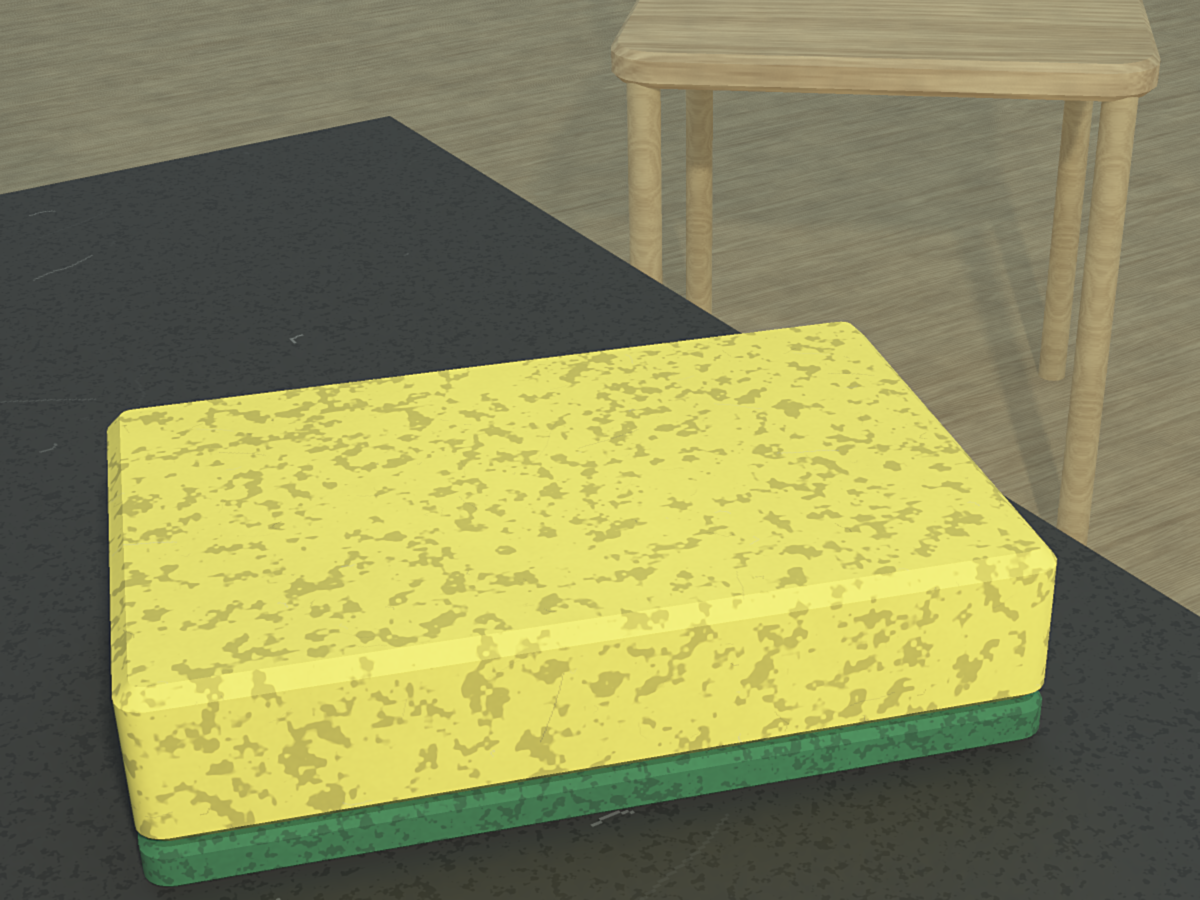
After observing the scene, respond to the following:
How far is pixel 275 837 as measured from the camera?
0.220m

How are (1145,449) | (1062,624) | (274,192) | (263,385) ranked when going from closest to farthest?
(1062,624) → (263,385) → (274,192) → (1145,449)

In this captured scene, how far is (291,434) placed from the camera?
26.0 cm

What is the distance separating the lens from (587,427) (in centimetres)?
26.0

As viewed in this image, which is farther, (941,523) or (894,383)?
(894,383)

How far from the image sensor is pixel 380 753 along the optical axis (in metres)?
0.217

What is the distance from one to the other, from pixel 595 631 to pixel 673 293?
160 millimetres

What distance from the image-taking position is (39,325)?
0.362 meters

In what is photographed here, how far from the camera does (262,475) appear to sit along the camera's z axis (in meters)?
0.250

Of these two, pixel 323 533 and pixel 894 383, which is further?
pixel 894 383

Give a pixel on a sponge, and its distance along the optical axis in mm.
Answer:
(550, 596), 222 mm

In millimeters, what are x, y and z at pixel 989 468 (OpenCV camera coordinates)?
(381, 18, 1842)

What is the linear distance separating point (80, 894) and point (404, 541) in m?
0.056

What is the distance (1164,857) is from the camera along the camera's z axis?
8.70 inches

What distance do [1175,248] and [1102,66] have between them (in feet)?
3.000

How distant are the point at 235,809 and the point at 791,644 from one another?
68 millimetres

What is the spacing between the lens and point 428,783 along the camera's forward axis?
22.1 cm

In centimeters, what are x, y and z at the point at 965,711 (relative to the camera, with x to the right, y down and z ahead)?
(4.6, 3.3, 23.7)
